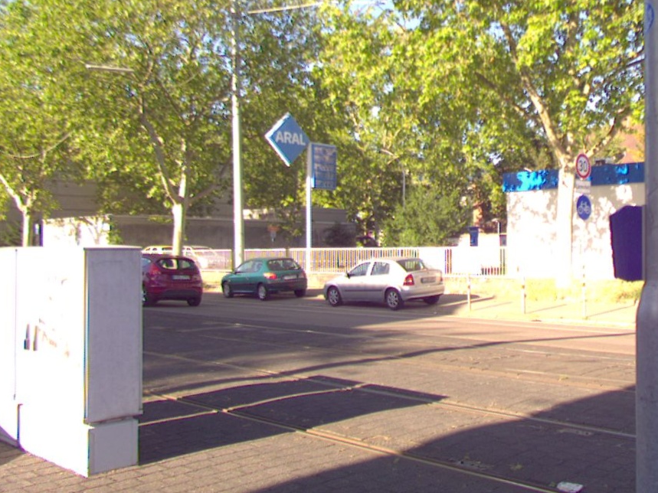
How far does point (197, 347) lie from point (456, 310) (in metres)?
10.5

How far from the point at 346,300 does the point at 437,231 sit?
31.6 feet

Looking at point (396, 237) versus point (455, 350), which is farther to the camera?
point (396, 237)

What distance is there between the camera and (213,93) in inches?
1512

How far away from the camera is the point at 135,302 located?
17.0 feet

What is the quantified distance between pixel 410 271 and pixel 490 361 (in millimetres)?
12175

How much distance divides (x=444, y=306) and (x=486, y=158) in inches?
1497

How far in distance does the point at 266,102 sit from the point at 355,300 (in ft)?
42.3

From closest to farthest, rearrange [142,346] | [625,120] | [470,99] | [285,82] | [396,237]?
[142,346] < [625,120] < [470,99] < [285,82] < [396,237]

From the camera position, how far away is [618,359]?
29.9 ft

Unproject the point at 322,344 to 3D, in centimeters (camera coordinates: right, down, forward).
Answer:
(-6, 143, 1172)

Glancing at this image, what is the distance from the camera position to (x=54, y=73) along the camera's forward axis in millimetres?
35610

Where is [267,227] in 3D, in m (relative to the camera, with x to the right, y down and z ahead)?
(-3.96, -1.27, 53.93)

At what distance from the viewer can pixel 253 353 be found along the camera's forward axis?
10.9 metres

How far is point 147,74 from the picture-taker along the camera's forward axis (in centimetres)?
3278

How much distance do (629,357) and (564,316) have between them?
27.9 ft

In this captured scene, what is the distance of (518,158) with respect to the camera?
58836mm

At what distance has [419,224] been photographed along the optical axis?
32.4 metres

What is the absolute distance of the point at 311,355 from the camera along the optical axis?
10418 mm

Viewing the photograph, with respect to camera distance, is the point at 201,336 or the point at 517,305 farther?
the point at 517,305

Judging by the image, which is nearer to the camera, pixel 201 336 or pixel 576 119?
pixel 201 336

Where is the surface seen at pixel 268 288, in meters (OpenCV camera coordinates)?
(-1.91, 1.37, 26.22)

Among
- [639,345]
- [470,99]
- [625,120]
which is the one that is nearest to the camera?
[639,345]
